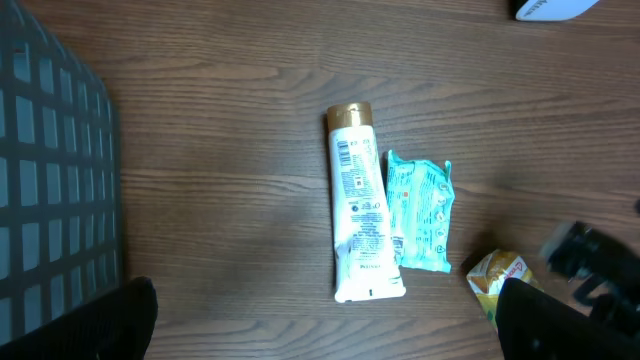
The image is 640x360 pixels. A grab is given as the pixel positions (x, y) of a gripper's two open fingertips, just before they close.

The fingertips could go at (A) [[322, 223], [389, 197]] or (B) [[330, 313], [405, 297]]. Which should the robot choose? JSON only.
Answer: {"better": "A", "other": "slips"}

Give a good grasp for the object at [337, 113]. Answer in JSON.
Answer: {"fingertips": [[323, 205], [388, 200]]}

